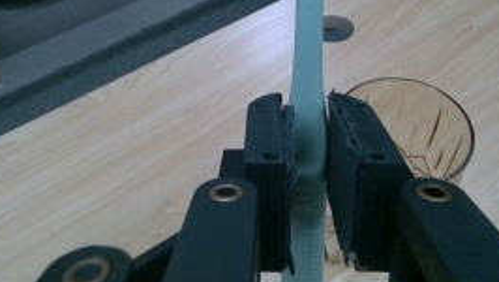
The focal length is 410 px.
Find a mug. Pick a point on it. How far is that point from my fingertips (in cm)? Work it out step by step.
Where the fingertips would meet: pixel (299, 132), depth: about 11.4 cm
Mug: pixel (411, 128), depth: about 26.5 cm
Ahead = object depth - fingertip depth = 26.5 - 11.4 = 15.1 cm
Right of the fingertips: about 8.6 cm
Down from the fingertips: about 0.8 cm
Distance = sqrt(ahead^2 + right^2 + down^2) = sqrt(15.1^2 + 8.6^2 + 0.8^2) = 17.4 cm
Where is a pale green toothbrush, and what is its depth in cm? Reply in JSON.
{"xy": [308, 49], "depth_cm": 9.9}
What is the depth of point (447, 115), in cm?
23.9
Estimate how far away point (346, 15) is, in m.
0.463
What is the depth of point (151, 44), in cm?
139.5
